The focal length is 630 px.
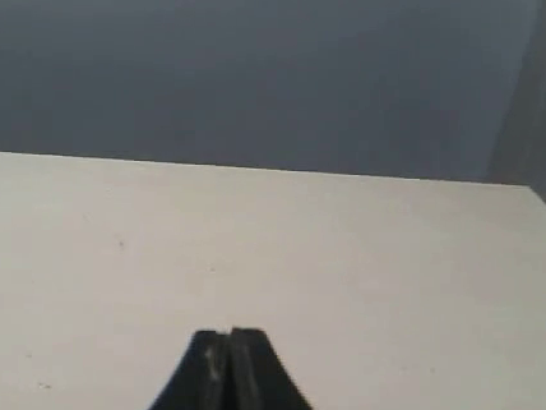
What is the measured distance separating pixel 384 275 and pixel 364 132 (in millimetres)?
444

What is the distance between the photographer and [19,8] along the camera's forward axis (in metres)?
0.809

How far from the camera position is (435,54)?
923 mm

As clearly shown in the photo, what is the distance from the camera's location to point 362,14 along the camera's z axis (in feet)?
2.877

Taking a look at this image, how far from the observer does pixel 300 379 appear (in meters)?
0.430

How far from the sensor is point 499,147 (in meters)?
1.036

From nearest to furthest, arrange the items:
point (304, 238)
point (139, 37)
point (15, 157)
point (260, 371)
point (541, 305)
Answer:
1. point (260, 371)
2. point (541, 305)
3. point (304, 238)
4. point (15, 157)
5. point (139, 37)

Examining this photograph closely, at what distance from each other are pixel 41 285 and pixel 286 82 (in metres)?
0.521

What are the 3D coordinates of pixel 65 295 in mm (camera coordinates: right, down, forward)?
(-161, 70, 480)

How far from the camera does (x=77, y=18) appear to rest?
0.823m

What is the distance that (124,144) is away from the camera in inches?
35.97

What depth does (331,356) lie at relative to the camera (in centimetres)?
45.5

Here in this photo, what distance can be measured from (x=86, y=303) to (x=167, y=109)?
1.556 ft

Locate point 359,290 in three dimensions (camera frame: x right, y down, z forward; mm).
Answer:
(72, 71, 530)

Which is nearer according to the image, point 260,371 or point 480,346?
point 260,371

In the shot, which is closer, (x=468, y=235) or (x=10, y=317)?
(x=10, y=317)

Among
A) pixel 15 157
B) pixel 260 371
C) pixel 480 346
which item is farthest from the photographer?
pixel 15 157

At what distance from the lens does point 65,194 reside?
2.040 ft

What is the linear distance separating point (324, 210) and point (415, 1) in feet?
1.285

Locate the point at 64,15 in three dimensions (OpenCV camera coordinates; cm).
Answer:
(-27.5, -24.9, 82.0)

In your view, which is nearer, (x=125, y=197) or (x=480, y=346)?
(x=480, y=346)

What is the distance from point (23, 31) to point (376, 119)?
51.5cm

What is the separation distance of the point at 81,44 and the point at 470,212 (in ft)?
1.776
